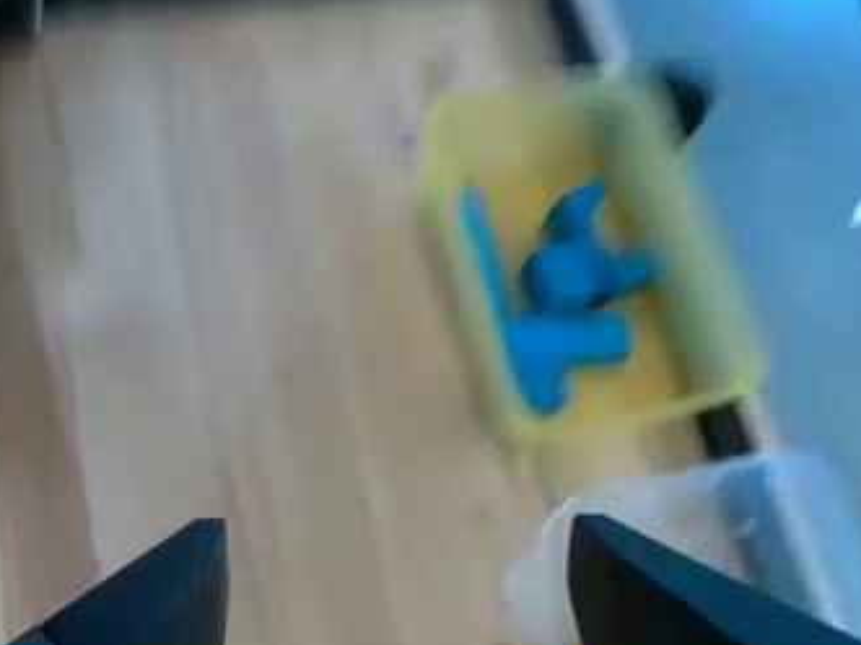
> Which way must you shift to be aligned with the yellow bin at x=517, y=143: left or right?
right
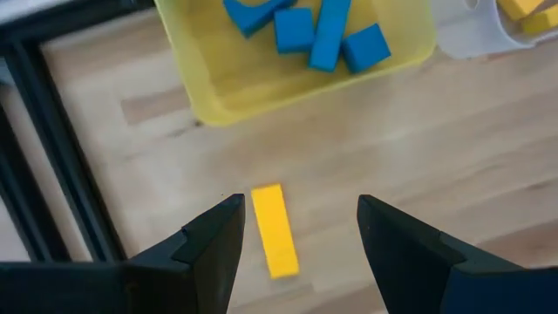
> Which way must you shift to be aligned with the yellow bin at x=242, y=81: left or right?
left
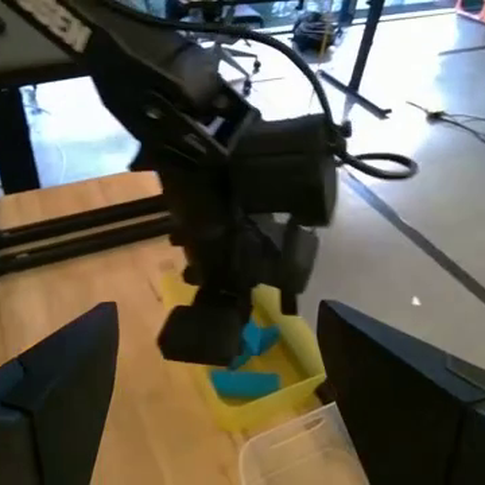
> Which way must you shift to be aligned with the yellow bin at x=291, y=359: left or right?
right
